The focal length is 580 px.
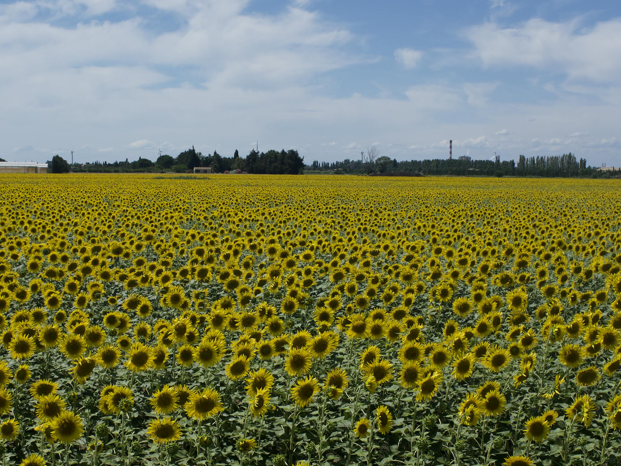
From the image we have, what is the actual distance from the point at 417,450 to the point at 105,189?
35.6 meters

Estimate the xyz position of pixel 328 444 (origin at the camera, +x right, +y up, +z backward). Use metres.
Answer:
(0.16, -1.86, -5.06)

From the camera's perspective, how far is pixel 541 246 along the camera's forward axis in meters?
12.9

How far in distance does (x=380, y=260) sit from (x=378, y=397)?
666cm

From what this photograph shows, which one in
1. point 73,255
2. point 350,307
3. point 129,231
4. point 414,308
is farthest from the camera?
point 129,231

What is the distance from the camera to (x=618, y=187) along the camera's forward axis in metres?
63.3

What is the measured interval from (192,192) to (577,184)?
53.6 m

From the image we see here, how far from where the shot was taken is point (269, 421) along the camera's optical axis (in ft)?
17.4

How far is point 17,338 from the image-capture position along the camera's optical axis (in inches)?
216

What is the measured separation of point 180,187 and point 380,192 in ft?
46.4

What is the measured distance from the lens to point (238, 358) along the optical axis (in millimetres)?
5219

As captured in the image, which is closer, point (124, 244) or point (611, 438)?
point (611, 438)

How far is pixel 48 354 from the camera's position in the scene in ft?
20.3

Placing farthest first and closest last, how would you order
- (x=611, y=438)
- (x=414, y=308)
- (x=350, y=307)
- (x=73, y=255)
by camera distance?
(x=73, y=255), (x=414, y=308), (x=350, y=307), (x=611, y=438)

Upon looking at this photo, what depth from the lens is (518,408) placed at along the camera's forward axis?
17.6ft

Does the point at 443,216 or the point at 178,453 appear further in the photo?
the point at 443,216

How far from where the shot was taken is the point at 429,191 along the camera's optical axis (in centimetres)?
4239

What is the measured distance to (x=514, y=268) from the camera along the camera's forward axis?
37.4ft

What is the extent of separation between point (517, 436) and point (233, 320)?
3145mm

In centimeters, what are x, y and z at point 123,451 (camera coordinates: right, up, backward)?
(-148, -173, -443)

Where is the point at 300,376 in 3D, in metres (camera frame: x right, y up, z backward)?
(-0.10, -1.34, -5.41)

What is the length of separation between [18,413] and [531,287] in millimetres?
8952
